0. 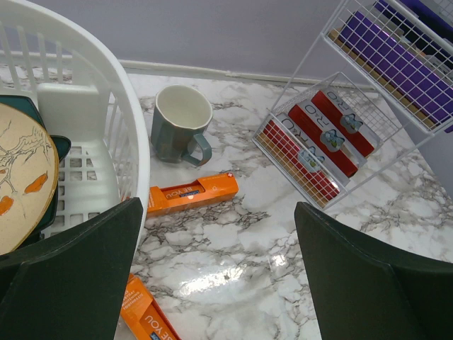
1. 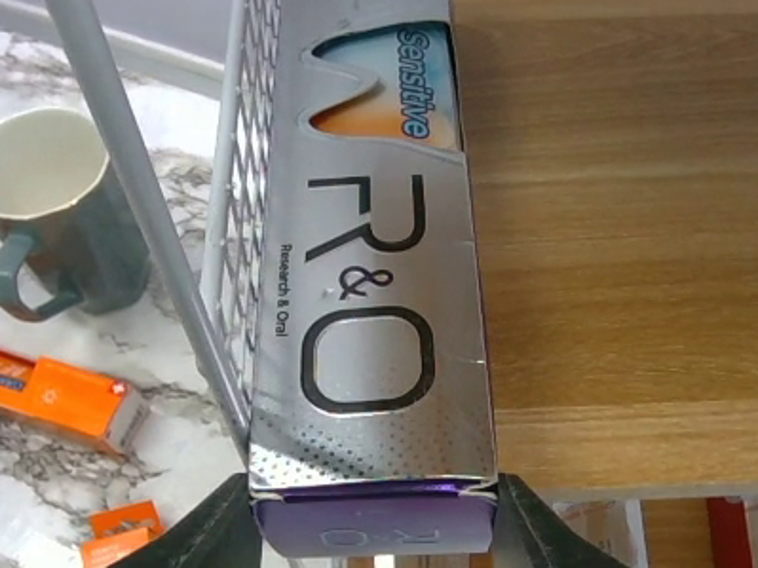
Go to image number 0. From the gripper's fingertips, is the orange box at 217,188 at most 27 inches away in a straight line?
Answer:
Yes
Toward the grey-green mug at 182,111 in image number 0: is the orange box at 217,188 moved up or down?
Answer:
Up
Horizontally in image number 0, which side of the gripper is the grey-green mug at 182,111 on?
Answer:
Left
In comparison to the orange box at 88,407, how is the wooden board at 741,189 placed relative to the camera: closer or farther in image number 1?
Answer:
Closer
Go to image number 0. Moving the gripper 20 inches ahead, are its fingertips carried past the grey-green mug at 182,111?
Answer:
Yes
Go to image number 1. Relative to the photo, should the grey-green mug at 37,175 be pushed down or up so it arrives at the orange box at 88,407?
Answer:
Down
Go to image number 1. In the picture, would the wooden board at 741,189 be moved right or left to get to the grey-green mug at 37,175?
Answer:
Left
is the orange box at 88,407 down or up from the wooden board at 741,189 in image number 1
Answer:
Down
